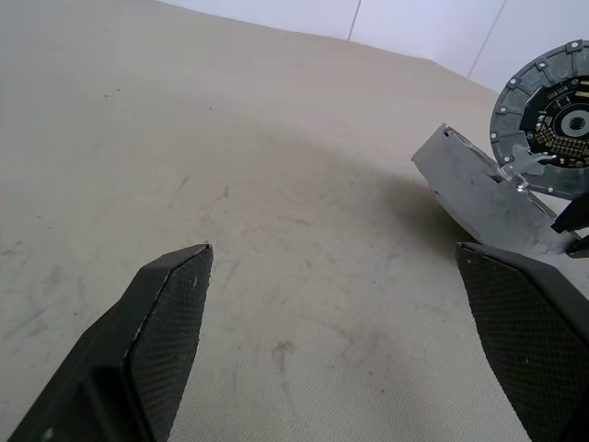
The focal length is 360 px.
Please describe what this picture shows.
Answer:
The picture shows a smudged flat surface seen between two black gripper fingers, with a round metallic part bearing a circuit board and an angled silver metal piece at the right.
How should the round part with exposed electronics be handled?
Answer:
Gently by its rim, avoiding the electronics.
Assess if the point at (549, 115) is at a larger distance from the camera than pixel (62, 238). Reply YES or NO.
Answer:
YES.
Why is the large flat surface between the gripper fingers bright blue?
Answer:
The surface is not bright blue; it is beige.
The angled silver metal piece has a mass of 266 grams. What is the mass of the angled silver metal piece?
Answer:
The angled silver metal piece has a mass of 266 grams.
